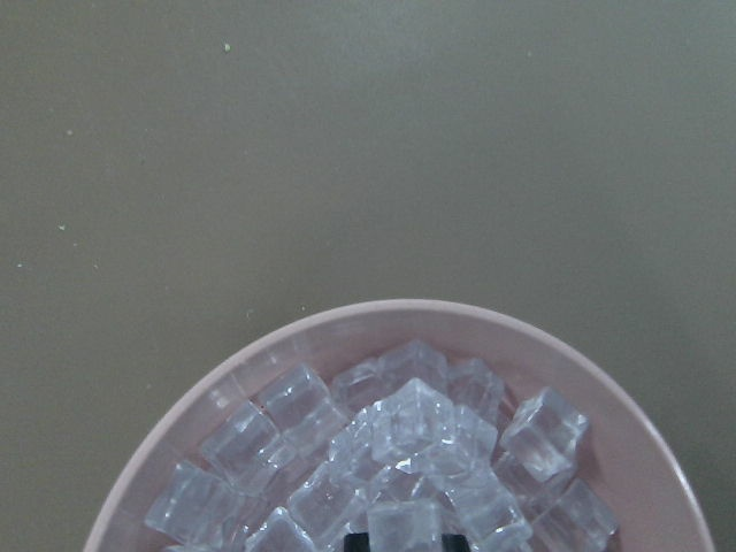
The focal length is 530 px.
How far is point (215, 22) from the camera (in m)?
0.296
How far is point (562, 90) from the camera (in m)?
0.324
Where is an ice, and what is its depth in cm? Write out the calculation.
Position in the image: (545, 430)
Endpoints: (522, 462), (574, 408)
Apparent size = √((574 - 522)² + (462 - 408)²) = 75 px
True size ≈ 2.8 cm
Depth = focal length × true size / apparent size = 530 × 2.8 / 75 = 19.8 cm
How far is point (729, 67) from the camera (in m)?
0.350
